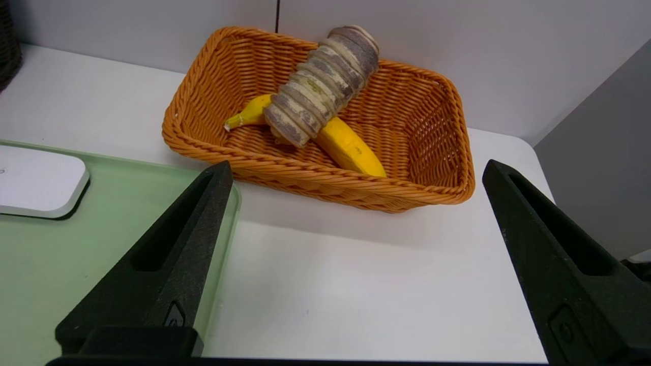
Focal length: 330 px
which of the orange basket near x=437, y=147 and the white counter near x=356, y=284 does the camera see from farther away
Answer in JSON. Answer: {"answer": "orange basket"}
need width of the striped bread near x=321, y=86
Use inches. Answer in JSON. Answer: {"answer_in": 2.5}
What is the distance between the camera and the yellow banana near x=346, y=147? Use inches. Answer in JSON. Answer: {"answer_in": 14.3}
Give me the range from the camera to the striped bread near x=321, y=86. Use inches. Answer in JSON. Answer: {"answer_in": 13.5}
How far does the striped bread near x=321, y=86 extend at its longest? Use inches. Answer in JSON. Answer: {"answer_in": 6.1}
